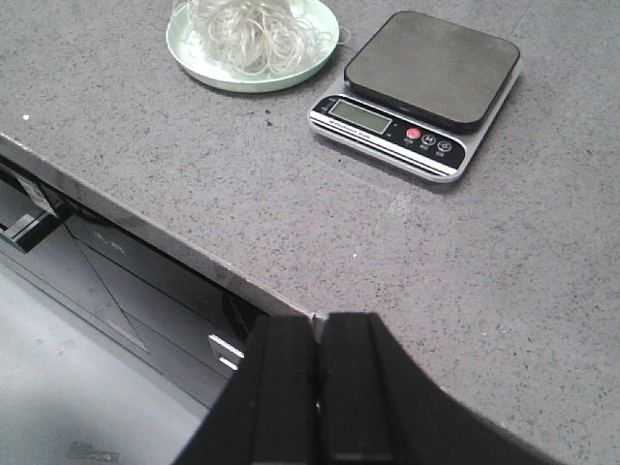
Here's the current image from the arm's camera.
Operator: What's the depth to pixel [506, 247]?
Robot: It's 0.372 metres away.
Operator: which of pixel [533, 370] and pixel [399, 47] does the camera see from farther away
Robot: It's pixel [399, 47].
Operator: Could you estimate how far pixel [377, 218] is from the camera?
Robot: 0.388 metres or so.
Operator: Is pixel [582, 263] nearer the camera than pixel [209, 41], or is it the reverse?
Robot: Pixel [582, 263] is in front.
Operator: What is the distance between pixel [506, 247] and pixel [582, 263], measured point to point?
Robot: They're about 0.056 metres apart.
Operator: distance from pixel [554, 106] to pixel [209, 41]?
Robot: It comes to 0.348 metres.
